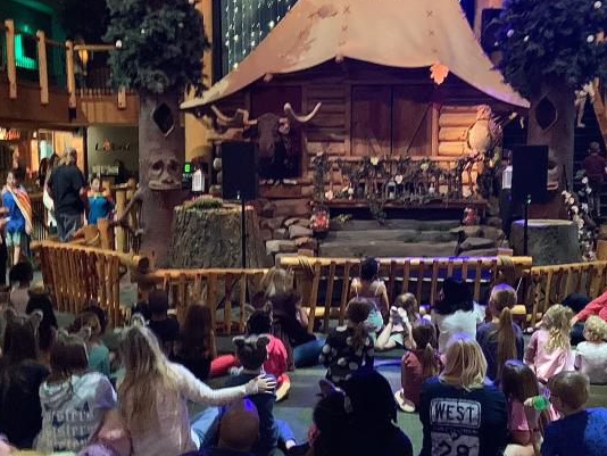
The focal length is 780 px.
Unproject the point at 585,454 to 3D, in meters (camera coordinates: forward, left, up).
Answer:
(4.20, -1.53, -1.23)

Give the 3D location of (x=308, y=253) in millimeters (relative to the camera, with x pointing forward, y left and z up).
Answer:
(10924, -73, -353)

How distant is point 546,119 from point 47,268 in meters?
8.32

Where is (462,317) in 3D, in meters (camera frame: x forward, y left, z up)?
(6.47, -1.32, -0.75)

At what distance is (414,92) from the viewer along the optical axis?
14095 mm

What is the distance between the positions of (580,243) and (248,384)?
30.2ft

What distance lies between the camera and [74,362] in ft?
15.3

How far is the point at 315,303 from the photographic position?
8677 millimetres

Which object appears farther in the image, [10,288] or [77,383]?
[10,288]

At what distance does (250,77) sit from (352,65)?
1.78 metres

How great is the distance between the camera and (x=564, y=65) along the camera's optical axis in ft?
40.8

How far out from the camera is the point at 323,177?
13.7 m

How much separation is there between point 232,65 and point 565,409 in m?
13.1

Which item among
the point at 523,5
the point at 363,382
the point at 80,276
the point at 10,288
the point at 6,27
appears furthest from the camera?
the point at 6,27

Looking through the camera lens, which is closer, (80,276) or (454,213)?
(80,276)

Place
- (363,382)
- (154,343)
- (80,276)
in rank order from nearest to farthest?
(363,382), (154,343), (80,276)

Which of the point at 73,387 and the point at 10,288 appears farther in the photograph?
the point at 10,288

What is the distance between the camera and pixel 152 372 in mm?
4511

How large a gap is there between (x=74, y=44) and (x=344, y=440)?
18.3 m

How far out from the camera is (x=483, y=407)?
425cm

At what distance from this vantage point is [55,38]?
26.7 meters

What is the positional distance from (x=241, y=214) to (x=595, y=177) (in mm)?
7089

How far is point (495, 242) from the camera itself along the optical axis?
11855mm
